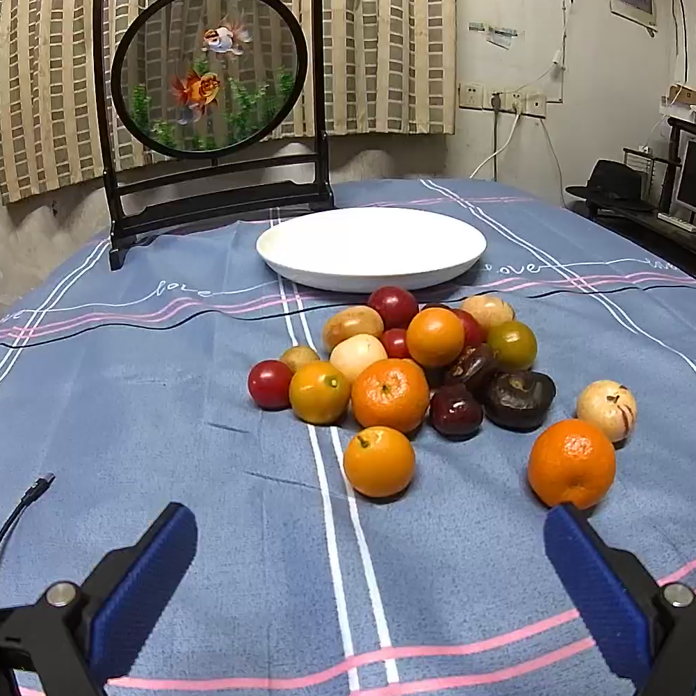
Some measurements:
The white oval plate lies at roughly 20 inches from the camera.
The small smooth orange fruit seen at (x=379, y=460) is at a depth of 8 inches.
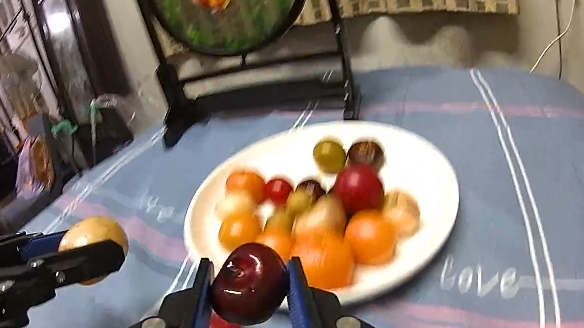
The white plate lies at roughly 11 inches from the camera.
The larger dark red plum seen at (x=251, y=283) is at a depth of 4 inches.
